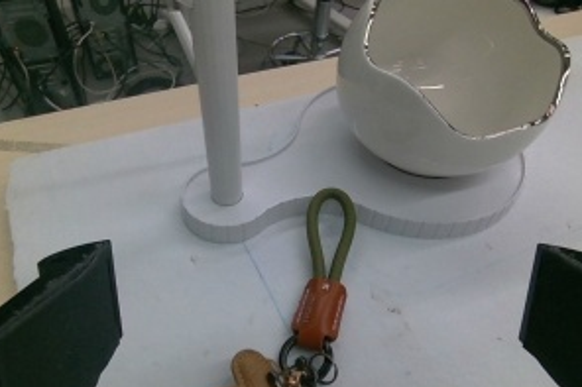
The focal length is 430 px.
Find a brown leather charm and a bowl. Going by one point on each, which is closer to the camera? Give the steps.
Brown leather charm: pixel (315, 323), depth ≈ 21.6 cm
Bowl: pixel (455, 65), depth ≈ 30.5 cm
Compare the depths: 21.6 < 30.5
Answer: brown leather charm
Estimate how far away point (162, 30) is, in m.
1.792
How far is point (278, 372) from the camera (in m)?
0.201
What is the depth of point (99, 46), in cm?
147.9
